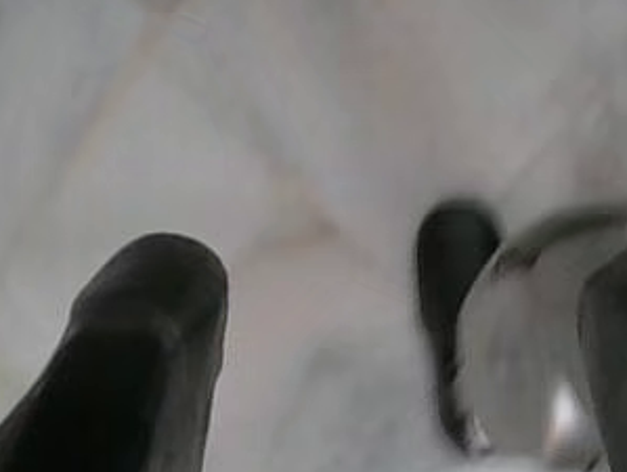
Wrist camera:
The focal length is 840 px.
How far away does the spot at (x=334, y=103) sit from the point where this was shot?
Measured from the camera, the spot at (x=334, y=103) is 60.7 cm away.

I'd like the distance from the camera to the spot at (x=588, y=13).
The depth of the spot at (x=588, y=13) is 59.7 cm.

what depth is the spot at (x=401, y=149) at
The distance from the camera to the spot at (x=401, y=149) is 60.7 cm.

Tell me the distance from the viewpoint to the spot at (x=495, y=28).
Along the camera's viewing axis, the spot at (x=495, y=28) is 59.9 cm out.

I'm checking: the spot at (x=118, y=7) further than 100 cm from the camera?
no

